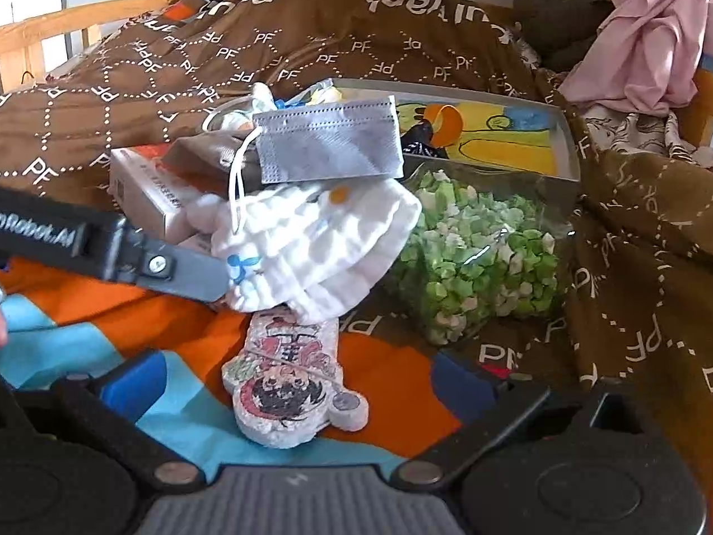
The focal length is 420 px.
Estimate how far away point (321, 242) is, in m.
0.25
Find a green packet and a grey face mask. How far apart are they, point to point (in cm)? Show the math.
Green packet: pixel (478, 258), depth: about 23.0 cm
Grey face mask: pixel (338, 139), depth: about 24.1 cm
Difference across the image: about 10.9 cm
Depth difference = 24.1 - 23.0 = 1.1 cm
Total distance = sqrt(difference across the image^2 + depth difference^2) = sqrt(10.9^2 + 1.1^2) = 11.0 cm
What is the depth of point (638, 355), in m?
0.19
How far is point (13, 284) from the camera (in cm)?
24.9
